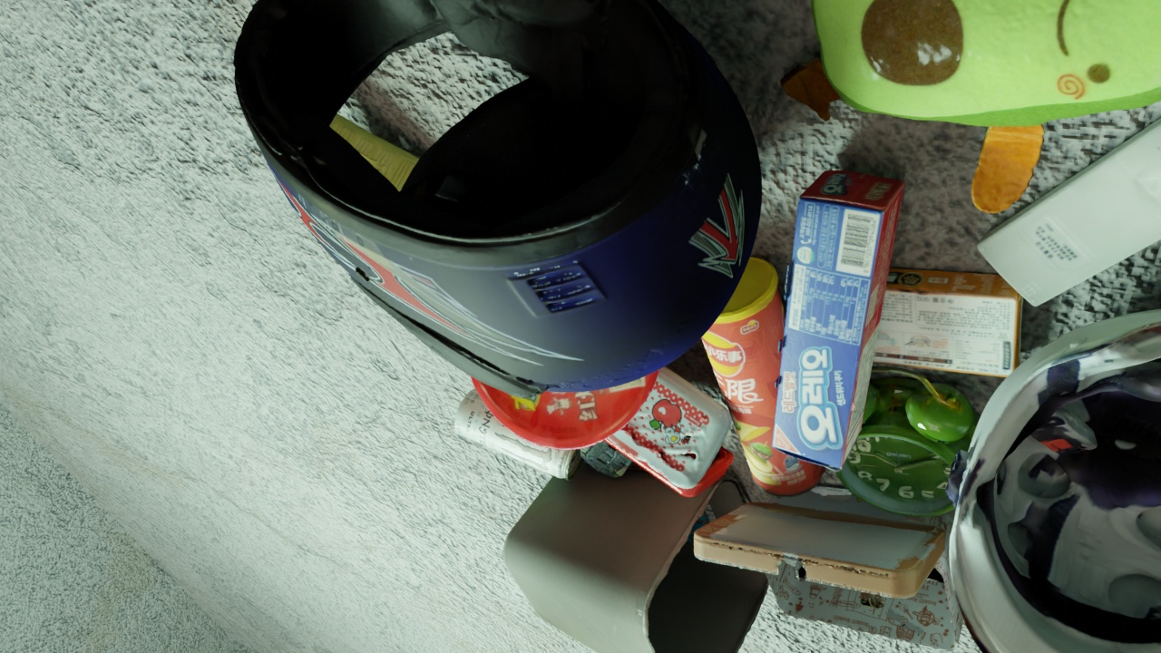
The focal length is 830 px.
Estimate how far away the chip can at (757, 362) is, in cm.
68.8
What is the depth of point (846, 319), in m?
0.55
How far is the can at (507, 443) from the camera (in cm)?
93.9
